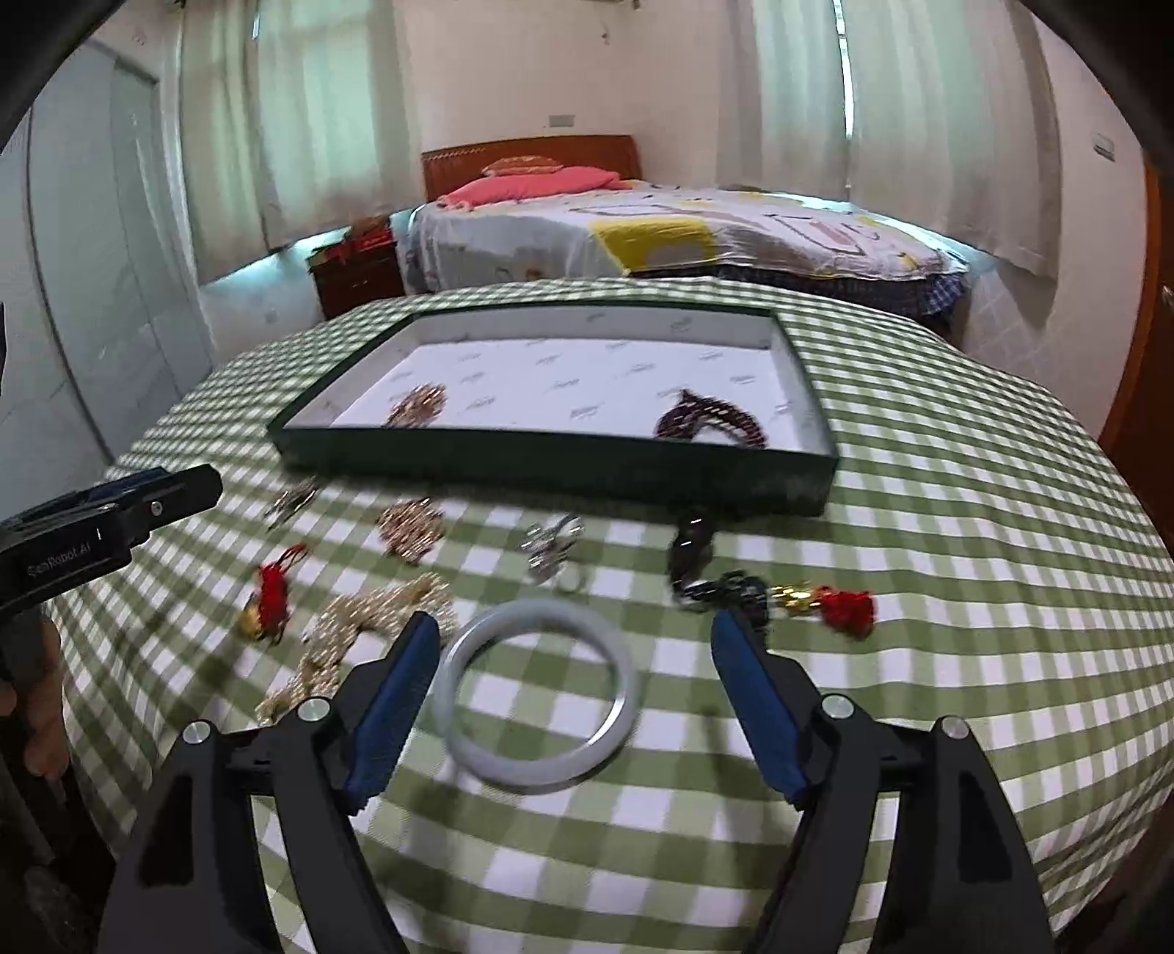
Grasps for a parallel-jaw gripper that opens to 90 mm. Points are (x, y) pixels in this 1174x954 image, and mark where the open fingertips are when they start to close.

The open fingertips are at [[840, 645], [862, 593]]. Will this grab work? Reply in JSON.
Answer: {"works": true}

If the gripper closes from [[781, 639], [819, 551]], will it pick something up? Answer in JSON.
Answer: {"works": false, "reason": "slips"}

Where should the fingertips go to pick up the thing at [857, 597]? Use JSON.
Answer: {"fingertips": [[834, 665], [858, 569]]}

